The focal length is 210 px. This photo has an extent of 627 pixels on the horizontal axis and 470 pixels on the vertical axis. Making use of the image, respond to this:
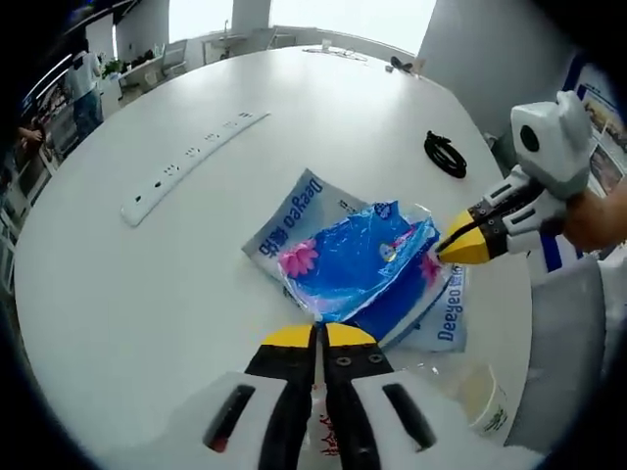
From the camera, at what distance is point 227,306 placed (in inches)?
5.88

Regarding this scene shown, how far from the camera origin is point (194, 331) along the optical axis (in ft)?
0.432

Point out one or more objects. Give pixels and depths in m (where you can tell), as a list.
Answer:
- round white table (147, 284): 0.141 m
- coiled black cable (444, 155)
- blue Deeyeo tissue pack (358, 269): 0.147 m
- white power strip (191, 165): 0.228 m
- paper cup (485, 397)

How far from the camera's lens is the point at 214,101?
345 millimetres

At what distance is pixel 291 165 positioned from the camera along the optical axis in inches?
9.80

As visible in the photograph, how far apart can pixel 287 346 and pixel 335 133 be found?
314 millimetres

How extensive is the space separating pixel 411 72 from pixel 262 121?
4.810 feet

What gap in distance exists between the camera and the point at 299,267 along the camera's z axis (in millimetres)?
153

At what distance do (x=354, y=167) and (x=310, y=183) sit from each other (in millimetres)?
96

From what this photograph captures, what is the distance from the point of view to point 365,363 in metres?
0.069

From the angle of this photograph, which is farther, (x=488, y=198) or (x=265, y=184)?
(x=265, y=184)

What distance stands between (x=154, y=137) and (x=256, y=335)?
38.1cm

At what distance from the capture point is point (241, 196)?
212 mm

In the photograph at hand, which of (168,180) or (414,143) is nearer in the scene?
(168,180)

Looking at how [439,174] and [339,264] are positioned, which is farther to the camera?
[439,174]

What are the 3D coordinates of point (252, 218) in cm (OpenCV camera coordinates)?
(-6.7, -1.4, 19.9)

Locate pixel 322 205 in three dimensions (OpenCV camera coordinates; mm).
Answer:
(3, -27, 202)

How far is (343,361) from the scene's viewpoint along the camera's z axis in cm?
7.2
